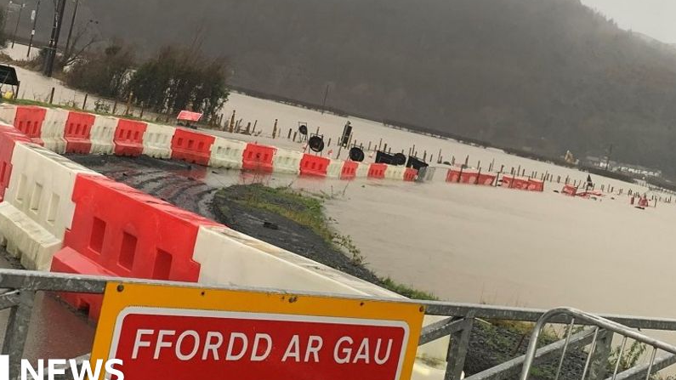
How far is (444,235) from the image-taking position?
79.0 ft

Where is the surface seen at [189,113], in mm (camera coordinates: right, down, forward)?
(-7857, -4041, 49316)

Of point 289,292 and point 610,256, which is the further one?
point 610,256

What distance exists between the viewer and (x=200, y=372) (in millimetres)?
4490

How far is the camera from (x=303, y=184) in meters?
29.9

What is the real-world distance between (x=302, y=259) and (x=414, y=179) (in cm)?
4122

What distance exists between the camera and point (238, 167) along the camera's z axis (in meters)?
29.0

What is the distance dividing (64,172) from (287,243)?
645 cm

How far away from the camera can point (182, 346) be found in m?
4.41

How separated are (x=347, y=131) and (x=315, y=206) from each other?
1801 inches

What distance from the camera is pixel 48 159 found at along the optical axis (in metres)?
9.83

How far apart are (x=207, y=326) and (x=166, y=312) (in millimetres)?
234

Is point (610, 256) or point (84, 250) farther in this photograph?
point (610, 256)

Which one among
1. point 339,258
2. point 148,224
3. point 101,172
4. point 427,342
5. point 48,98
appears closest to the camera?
point 427,342

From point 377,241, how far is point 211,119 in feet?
163

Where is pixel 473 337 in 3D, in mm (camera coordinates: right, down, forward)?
(1492, 1625, 10449)

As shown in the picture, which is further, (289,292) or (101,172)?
(101,172)

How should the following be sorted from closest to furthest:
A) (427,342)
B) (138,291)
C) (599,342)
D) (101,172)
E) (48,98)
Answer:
(138,291) < (427,342) < (599,342) < (101,172) < (48,98)

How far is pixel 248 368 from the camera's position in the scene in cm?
466

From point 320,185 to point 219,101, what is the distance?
4238 cm

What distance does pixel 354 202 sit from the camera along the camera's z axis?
27.8 metres

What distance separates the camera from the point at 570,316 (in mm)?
5806

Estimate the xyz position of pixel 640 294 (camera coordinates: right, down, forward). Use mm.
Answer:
(6211, 2146, 19527)
